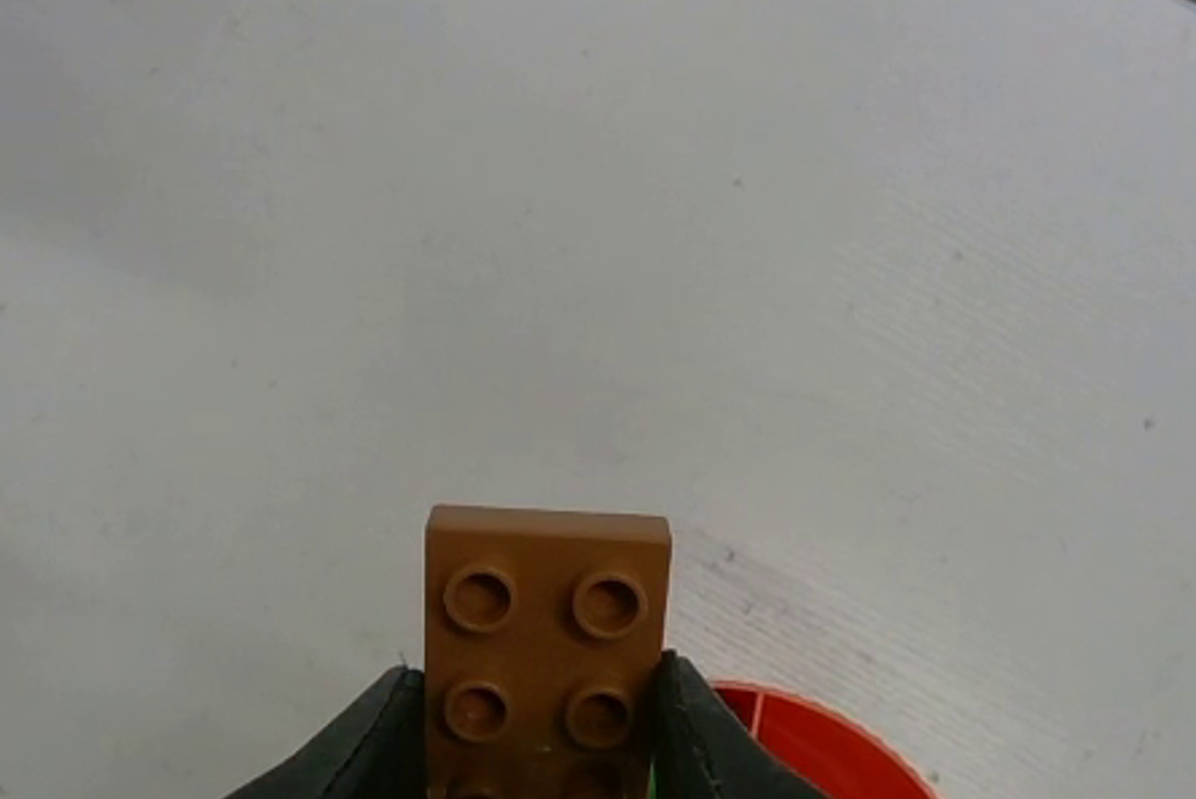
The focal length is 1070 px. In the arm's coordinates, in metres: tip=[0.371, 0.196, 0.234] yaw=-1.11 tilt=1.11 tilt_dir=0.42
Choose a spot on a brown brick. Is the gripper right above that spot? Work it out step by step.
Brown brick: pixel (541, 703)
Going straight down, the gripper lands at: (543, 685)
Error right in the picture: about 0.000 m
Error up in the picture: about -0.003 m
Picture right, in the arm's axes = (cos(yaw), sin(yaw)) = (cos(-1.11), sin(-1.11)) = (0.445, -0.896)
Picture up, in the arm's axes = (-sin(yaw), cos(yaw)) = (0.896, 0.445)
Move = error right * picture right + error up * picture up = 0.000 * (0.445, -0.896) + (-0.003) * (0.896, 0.445) = (-0.003, -0.001) m
Goal = tip + move = (0.371, 0.196) + (-0.003, -0.001) = (0.368, 0.195) m
Length of the move = sqrt((-0.003)^2 + (-0.001)^2) = 0.003 m
Lined up (within 0.02 m)? 0.003 < 0.02, so yes
